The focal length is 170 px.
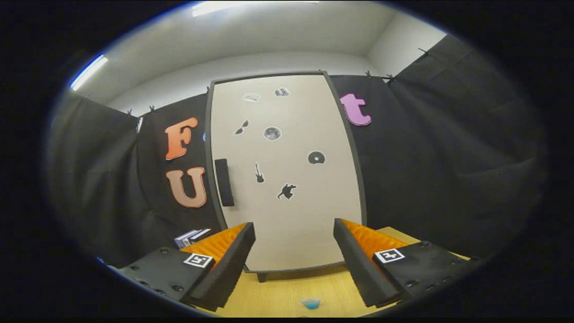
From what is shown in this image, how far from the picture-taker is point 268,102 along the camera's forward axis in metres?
0.466

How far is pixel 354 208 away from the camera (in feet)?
1.359

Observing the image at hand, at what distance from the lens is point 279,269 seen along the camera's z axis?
15.30 inches

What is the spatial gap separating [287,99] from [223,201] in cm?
36.9

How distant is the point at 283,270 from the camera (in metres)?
0.387

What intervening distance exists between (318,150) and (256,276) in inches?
21.50

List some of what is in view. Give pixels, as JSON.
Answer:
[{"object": "books", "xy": [192, 237]}, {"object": "table", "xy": [288, 294]}]

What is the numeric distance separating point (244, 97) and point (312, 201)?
1.290 feet

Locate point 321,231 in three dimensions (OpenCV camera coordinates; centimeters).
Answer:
(8.9, 21.0, 40.5)

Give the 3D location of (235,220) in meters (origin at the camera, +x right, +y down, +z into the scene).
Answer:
(-0.138, 0.177, 0.409)

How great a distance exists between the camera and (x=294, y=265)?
39.1cm

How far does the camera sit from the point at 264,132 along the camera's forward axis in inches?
17.69

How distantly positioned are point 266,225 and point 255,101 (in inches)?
15.72

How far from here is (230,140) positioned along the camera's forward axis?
0.443 meters

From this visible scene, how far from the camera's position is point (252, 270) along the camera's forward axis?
390 millimetres
